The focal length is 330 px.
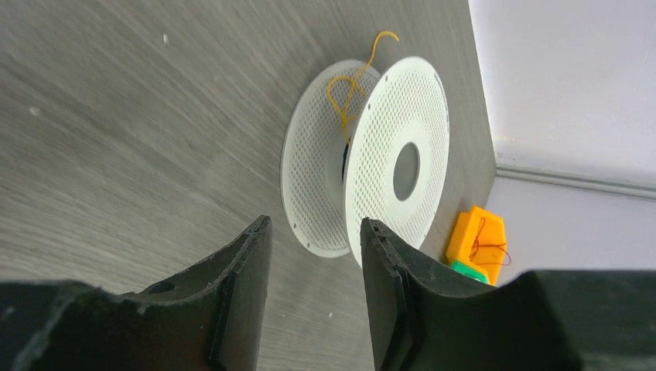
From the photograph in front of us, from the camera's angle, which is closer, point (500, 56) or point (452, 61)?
point (452, 61)

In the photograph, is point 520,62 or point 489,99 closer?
point 520,62

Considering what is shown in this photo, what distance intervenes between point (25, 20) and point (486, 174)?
844 millimetres

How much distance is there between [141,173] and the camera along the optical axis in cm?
18.6

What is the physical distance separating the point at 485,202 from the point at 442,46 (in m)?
0.505

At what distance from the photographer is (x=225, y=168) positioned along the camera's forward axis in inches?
9.01

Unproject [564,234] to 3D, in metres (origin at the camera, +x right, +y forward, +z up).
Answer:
(0.566, 0.792, -0.116)

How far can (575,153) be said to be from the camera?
2.486ft

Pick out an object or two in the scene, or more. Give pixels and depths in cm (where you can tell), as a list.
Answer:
- spool (403,154): 29.8 cm
- thin yellow-orange cable (343,117)

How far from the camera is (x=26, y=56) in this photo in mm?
141

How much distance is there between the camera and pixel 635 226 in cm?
73.6

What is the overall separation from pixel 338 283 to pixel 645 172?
2.561 feet

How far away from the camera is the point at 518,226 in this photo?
0.848 metres

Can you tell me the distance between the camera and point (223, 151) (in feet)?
0.739

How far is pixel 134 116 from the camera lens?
178 millimetres

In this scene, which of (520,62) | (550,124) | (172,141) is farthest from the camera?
(550,124)

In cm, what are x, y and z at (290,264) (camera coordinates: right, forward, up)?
(-3.4, 30.0, -7.1)

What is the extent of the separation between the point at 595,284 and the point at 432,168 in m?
0.328
